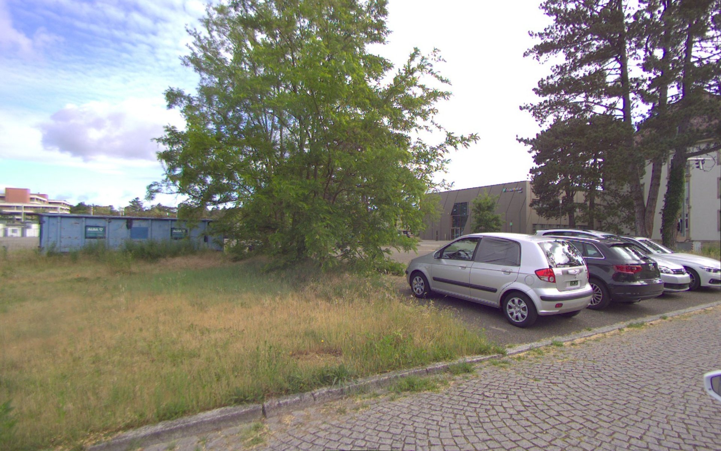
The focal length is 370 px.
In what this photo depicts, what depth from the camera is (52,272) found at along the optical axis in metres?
10.2

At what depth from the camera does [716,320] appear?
257 inches

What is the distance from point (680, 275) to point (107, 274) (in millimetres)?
14642

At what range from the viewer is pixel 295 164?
9.37 metres

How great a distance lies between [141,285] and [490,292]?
736cm

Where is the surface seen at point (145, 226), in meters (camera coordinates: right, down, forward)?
(-9.22, -0.07, 15.64)

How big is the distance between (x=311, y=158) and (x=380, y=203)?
232 cm

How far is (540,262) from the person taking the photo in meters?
5.95

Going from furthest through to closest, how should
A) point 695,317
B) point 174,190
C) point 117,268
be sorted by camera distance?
point 174,190 > point 117,268 > point 695,317

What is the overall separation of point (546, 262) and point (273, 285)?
5431mm

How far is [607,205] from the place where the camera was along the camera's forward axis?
144 feet

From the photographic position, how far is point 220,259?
11.0 metres

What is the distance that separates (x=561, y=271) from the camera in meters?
6.04

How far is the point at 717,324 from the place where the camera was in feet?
20.3

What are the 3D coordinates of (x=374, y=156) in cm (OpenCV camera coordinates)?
(24, -150, 810)

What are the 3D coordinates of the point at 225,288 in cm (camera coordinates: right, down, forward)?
(-301, 127, 806)

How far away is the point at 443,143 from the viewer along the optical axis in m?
10.3

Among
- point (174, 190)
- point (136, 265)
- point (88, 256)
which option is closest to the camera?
point (136, 265)

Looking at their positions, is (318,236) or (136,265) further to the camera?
(136,265)

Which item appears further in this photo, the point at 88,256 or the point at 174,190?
the point at 88,256

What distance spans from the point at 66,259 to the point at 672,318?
16936 mm

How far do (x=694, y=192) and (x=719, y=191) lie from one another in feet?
7.03

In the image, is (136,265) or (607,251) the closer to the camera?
(607,251)
